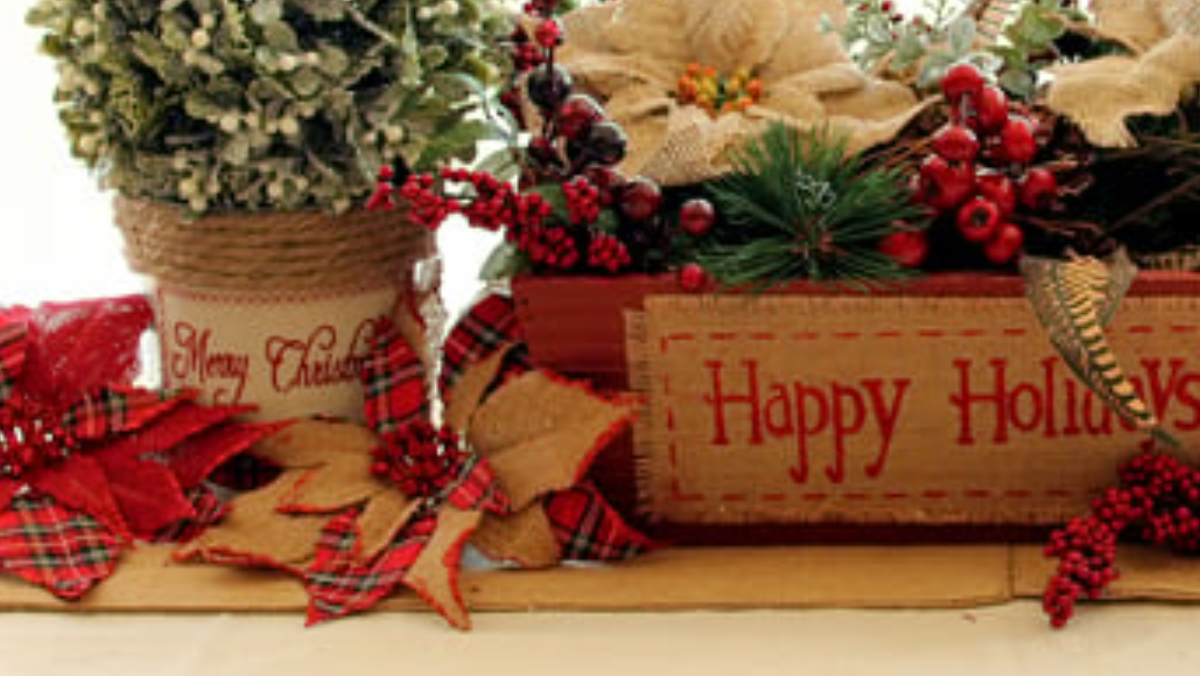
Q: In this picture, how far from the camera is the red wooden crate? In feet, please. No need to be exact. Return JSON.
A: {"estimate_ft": 4}
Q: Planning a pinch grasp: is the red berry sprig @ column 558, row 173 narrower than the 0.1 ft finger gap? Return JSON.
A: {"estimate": false}
